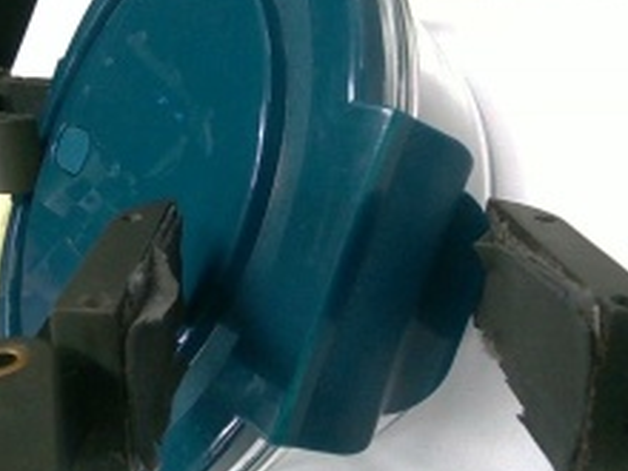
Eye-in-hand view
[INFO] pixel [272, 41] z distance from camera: 9.4 cm
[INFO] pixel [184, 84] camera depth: 12.1 cm
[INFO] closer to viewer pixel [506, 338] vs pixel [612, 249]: Pixel [506, 338]
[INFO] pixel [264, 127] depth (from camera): 8.9 cm
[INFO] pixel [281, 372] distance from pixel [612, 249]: 7.8 cm
